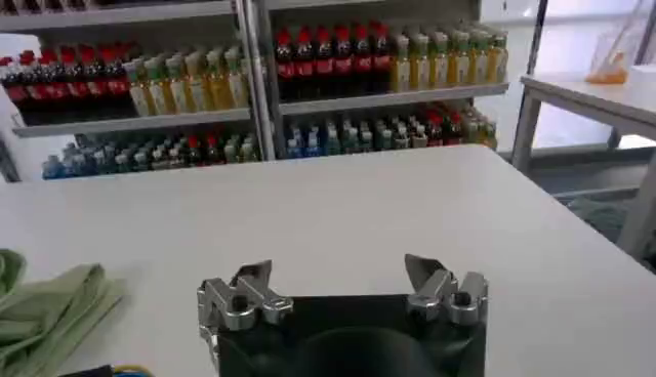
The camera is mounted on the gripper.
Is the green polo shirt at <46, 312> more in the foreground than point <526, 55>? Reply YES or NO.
YES.
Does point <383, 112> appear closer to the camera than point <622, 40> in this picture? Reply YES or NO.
NO.
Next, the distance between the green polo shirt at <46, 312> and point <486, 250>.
451 mm.
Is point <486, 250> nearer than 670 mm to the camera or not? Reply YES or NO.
YES.
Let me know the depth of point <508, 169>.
545 mm.
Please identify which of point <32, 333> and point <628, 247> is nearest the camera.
Point <32, 333>.
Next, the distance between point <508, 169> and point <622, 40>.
792 mm.
